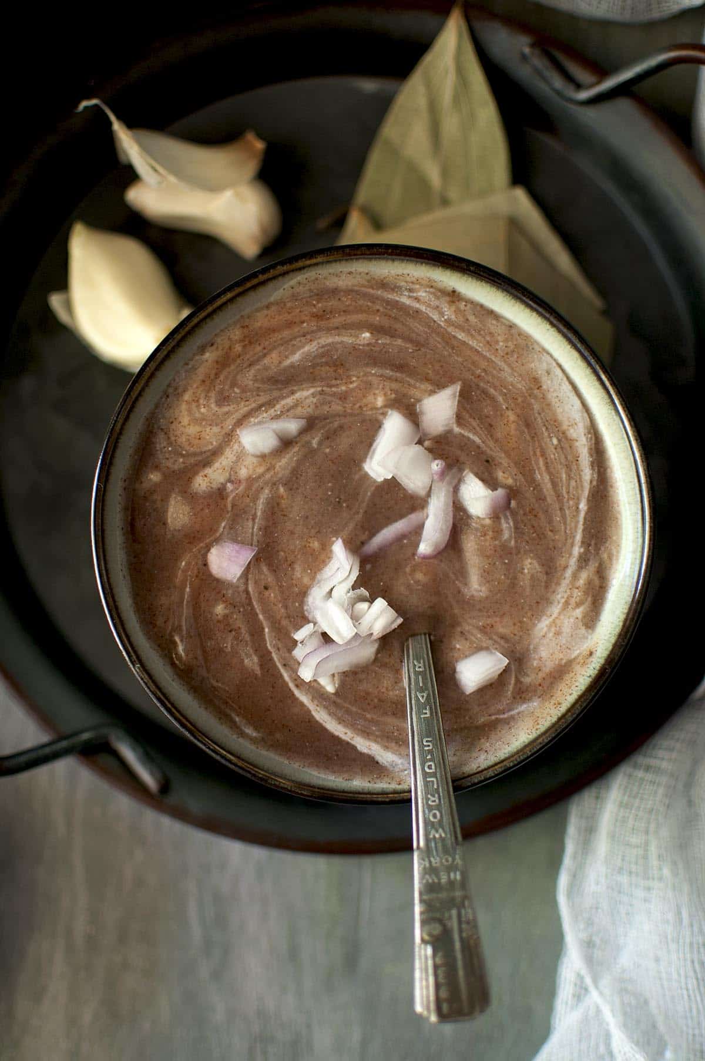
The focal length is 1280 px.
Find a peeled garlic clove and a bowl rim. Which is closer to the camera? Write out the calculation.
Peeled garlic clove: pixel (184, 155), depth ≈ 34.6 cm
Bowl rim: pixel (294, 269), depth ≈ 29.3 cm
Comparison: 29.3 < 34.6
Closer to the camera: bowl rim
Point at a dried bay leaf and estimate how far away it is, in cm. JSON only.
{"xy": [511, 257], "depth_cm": 34.8}
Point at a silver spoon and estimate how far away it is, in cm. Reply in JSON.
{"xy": [439, 859], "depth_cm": 26.3}
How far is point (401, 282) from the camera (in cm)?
29.8
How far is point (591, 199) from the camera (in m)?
0.353
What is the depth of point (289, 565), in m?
0.296
